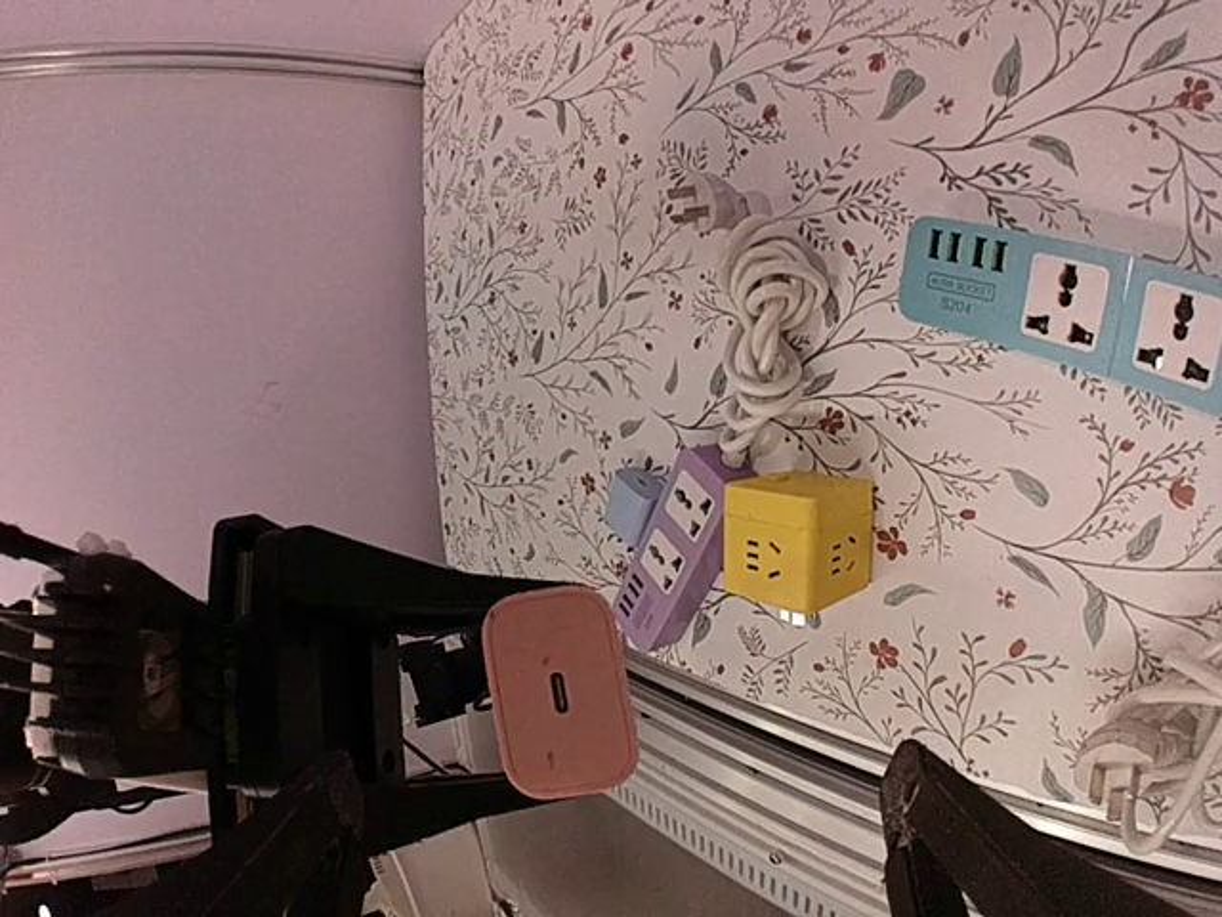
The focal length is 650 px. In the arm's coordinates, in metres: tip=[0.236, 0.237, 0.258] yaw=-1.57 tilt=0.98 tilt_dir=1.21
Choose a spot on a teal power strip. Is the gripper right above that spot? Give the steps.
Teal power strip: pixel (1131, 319)
Where the gripper would land: (1078, 520)
Error right in the image: about 0.026 m
Error up in the image: about 0.086 m
Image right, in the arm's axes = (cos(yaw), sin(yaw)) = (cos(-1.57), sin(-1.57)) = (0.001, -1.000)
Image up, in the arm's axes = (-sin(yaw), cos(yaw)) = (1.000, 0.001)
Move = error right * image right + error up * image up = 0.026 * (0.001, -1.000) + 0.086 * (1.000, 0.001) = (0.086, -0.026) m
Target = tip + move = (0.236, 0.237) + (0.086, -0.026) = (0.322, 0.211) m
Length of the move = sqrt(0.086^2 + (-0.026)^2) = 0.090 m
Lined up (within 0.02 m)? 0.090 >= 0.02, so no
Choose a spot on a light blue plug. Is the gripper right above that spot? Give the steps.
Light blue plug: pixel (634, 495)
Where the gripper would land: (1078, 520)
Error right in the image: about -0.283 m
Error up in the image: about -0.024 m (measured in the arm's xy plane; from this camera angle, the point appears above the landing spot)
Image right, in the arm's axes = (cos(yaw), sin(yaw)) = (cos(-1.57), sin(-1.57)) = (0.001, -1.000)
Image up, in the arm's axes = (-sin(yaw), cos(yaw)) = (1.000, 0.001)
Move = error right * image right + error up * image up = -0.283 * (0.001, -1.000) + (-0.024) * (1.000, 0.001) = (-0.024, 0.283) m
Target = tip + move = (0.236, 0.237) + (-0.024, 0.283) = (0.212, 0.520) m
Length of the move = sqrt((-0.024)^2 + 0.283^2) = 0.284 m
Lined up (within 0.02 m)? 0.284 >= 0.02, so no
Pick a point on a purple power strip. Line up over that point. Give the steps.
Purple power strip: pixel (680, 553)
Where the gripper would land: (1078, 520)
Error right in the image: about -0.231 m
Error up in the image: about -0.053 m
Image right, in the arm's axes = (cos(yaw), sin(yaw)) = (cos(-1.57), sin(-1.57)) = (0.001, -1.000)
Image up, in the arm's axes = (-sin(yaw), cos(yaw)) = (1.000, 0.001)
Move = error right * image right + error up * image up = -0.231 * (0.001, -1.000) + (-0.053) * (1.000, 0.001) = (-0.053, 0.231) m
Target = tip + move = (0.236, 0.237) + (-0.053, 0.231) = (0.183, 0.468) m
Length of the move = sqrt((-0.053)^2 + 0.231^2) = 0.237 m
Lined up already (within 0.02 m)? 0.237 >= 0.02, so no
